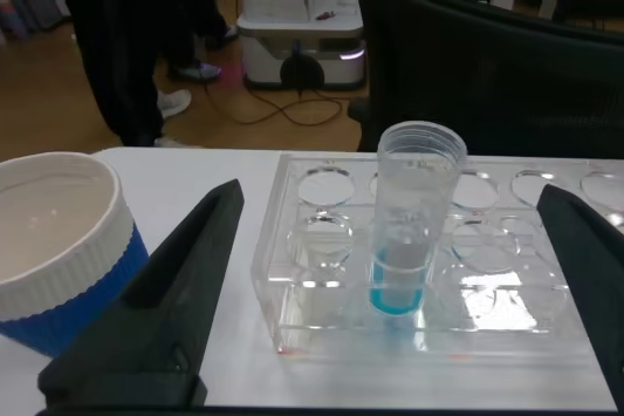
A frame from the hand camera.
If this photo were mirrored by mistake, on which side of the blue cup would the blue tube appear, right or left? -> Left
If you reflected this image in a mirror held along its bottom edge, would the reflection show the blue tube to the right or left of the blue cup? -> Right
